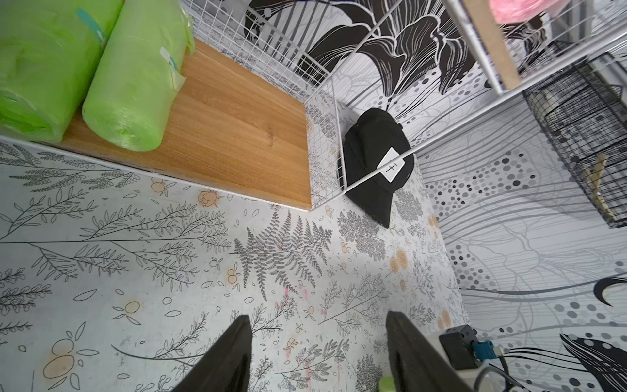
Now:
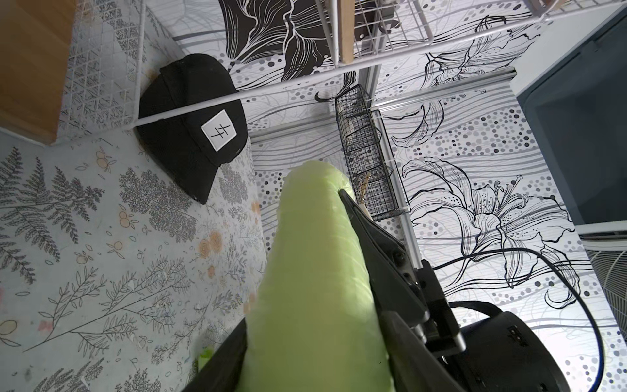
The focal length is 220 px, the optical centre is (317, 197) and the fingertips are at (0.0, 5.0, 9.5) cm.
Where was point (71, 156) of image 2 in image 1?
[317, 213]
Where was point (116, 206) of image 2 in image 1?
[339, 239]
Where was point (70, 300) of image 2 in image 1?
[329, 299]
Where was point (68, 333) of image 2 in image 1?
[331, 319]
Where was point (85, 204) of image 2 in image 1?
[326, 240]
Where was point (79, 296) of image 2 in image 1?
[332, 297]
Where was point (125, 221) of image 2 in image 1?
[344, 249]
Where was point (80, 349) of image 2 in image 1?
[337, 330]
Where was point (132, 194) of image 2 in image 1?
[344, 229]
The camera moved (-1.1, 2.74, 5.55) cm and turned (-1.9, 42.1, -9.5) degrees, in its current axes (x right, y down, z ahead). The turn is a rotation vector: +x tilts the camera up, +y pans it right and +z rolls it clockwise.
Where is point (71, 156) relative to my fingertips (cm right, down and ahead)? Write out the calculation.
In image 1: (317, 213)
Lens distortion: small
Corrected for the turn = (317, 213) rotated by (1.9, -42.1, 9.5) degrees = (116, 192)
Shift in x = 116 - 71 = 45 px
Pixels from centre = 116 - 317 = -201 px
Depth = (focal length * move right - pixels from centre * move ahead) / shift = (220 * (-1.1) - (-201) * 5.55) / 45 = (-242 - (-1115.55)) / 45 = 873.55 / 45 = 19.4 cm
Right of the camera ~ -21.8 cm
Down from the camera ~ -3.4 cm
From the fingertips = (right, down, depth) - fingertips = (-21.8, -3.4, 19.4) - (0.0, 5.0, 9.5) = (-21.8, -8.4, 9.9) cm
If I closed now, would that point be between the fingertips? no
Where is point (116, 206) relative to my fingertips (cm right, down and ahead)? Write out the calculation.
In image 1: (339, 239)
Lens distortion: small
Corrected for the turn = (339, 239) rotated by (1.9, -42.1, 9.5) degrees = (147, 228)
Shift in x = 147 - 116 = 31 px
Pixels from centre = 147 - 317 = -170 px
Depth = (focal length * move right - pixels from centre * move ahead) / shift = (220 * (-1.1) - (-170) * 5.55) / 31 = (-242 - (-943.5)) / 31 = 701.5 / 31 = 22.6 cm
Right of the camera = (x - centre x) * depth / focal length = (116 - 317) * 22.6 / 220 = -20.6 cm
Down from the camera = (y - centre y) * depth / focal length = (206 - 197) * 22.6 / 220 = 0.9 cm
From the fingertips = (right, down, depth) - fingertips = (-20.6, 0.9, 22.6) - (0.0, 5.0, 9.5) = (-20.6, -4.1, 13.1) cm
If I closed now, would that point be between the fingertips? no
